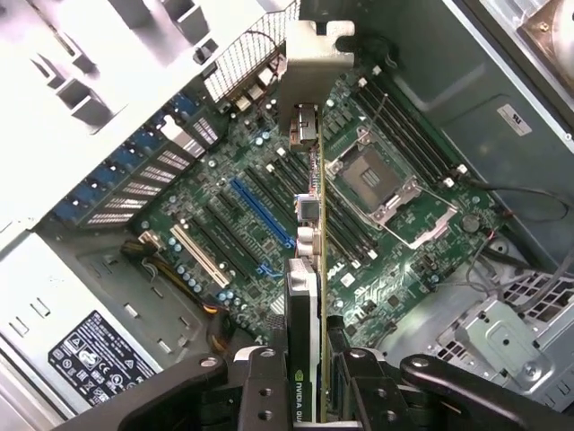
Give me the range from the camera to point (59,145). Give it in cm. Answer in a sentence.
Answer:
It's roughly 40.8 cm from the lens.
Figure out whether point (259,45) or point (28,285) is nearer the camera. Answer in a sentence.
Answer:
Point (28,285) is nearer.
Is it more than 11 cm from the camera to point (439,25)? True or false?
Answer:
True.
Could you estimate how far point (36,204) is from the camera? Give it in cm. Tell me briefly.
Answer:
Approximately 24.1 cm.
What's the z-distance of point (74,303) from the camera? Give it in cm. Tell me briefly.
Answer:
Roughly 24.8 cm.
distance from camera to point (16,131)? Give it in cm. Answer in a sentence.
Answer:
The camera is 40.7 cm from point (16,131).
